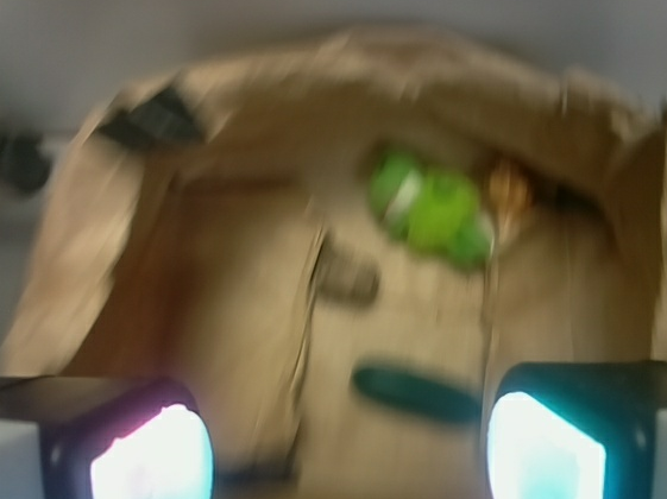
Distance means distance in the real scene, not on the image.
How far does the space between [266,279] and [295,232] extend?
33mm

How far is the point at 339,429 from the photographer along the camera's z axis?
21.2 centimetres

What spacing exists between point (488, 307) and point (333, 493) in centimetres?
13.5

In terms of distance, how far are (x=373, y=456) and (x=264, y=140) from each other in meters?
0.19

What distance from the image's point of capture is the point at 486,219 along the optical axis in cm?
21.8

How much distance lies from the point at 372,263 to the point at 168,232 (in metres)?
0.12

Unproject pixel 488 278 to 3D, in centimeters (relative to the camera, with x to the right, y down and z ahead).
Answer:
(9.0, 1.7, 22.6)

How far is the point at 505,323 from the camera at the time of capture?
8.59 inches

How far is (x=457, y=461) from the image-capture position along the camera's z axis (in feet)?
0.67

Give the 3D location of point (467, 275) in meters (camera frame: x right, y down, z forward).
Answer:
(0.079, 0.015, 0.229)

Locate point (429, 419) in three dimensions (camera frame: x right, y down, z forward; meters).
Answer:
(0.053, 0.094, 0.211)

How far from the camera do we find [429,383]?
215 mm

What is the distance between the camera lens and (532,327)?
215 millimetres

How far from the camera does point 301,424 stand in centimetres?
21.4

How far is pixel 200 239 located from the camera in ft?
0.79

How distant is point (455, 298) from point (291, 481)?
138 mm

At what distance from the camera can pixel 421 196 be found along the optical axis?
21.7 centimetres

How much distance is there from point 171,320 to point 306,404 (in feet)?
0.30
